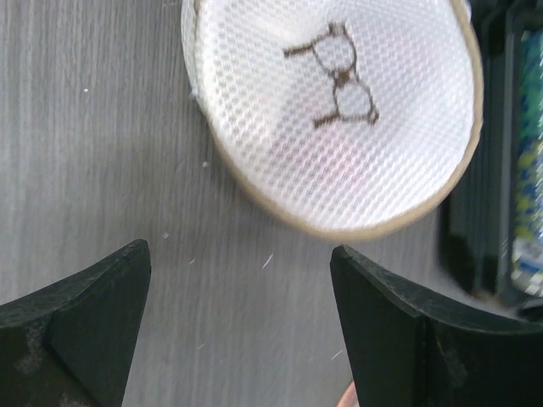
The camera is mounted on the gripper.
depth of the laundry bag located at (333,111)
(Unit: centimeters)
18.6cm
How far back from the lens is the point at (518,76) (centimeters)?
25.3cm
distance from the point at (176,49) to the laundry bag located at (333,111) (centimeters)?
10.1cm
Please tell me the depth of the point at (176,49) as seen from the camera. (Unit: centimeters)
21.2cm
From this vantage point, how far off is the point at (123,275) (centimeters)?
11.5cm
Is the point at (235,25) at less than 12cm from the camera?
no
